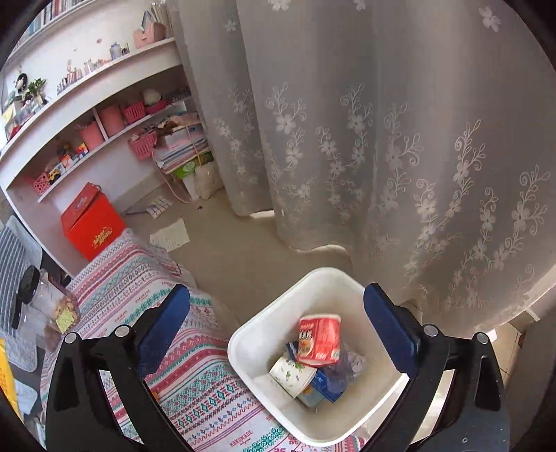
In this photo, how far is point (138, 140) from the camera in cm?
80.0

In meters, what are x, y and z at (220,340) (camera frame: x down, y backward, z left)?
(0.208, -0.344, 0.106)

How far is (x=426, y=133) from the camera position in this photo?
0.19 meters

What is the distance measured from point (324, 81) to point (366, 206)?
0.835ft

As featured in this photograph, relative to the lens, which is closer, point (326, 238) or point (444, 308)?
point (444, 308)

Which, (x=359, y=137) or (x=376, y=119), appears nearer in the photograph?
(x=376, y=119)

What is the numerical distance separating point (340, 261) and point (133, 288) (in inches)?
21.95

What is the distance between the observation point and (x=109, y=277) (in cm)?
37.3

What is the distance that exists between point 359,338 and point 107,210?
964 millimetres

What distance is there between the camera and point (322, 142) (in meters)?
0.40

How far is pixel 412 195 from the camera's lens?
0.833ft

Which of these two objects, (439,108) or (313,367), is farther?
(313,367)

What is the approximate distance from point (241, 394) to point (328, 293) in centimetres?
22.0

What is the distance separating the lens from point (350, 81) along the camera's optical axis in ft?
0.97

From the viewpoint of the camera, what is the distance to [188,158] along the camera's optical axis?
2.596 feet

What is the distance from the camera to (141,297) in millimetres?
335

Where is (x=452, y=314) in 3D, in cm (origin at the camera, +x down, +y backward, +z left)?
(16.9, -28.7, -33.8)
